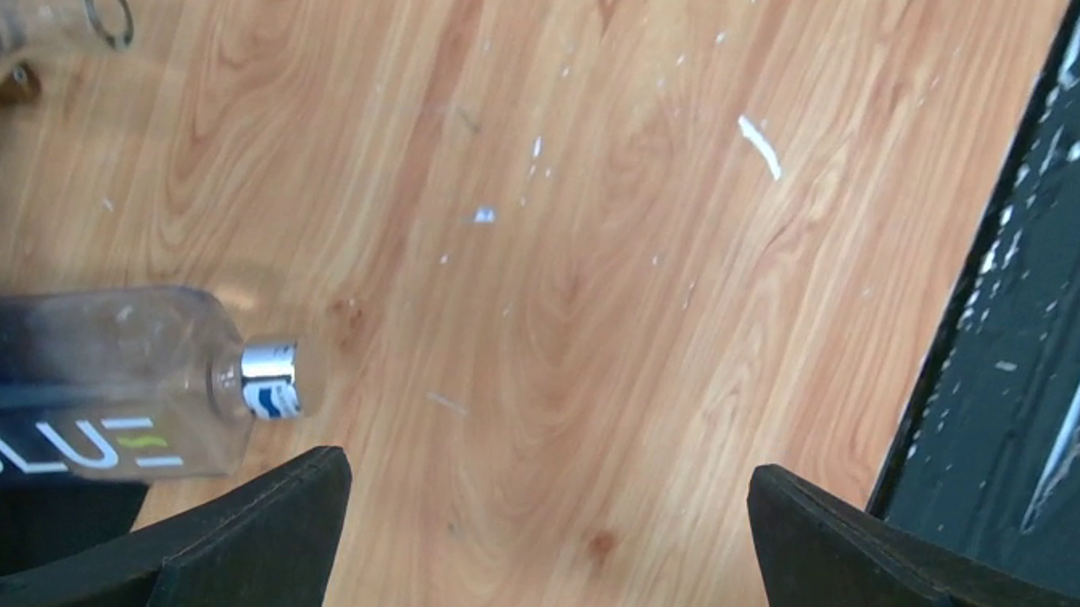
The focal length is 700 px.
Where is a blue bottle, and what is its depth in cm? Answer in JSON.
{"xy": [103, 385], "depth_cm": 24.9}
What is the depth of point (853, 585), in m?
0.10
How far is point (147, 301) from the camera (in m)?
0.27
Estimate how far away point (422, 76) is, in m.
0.34
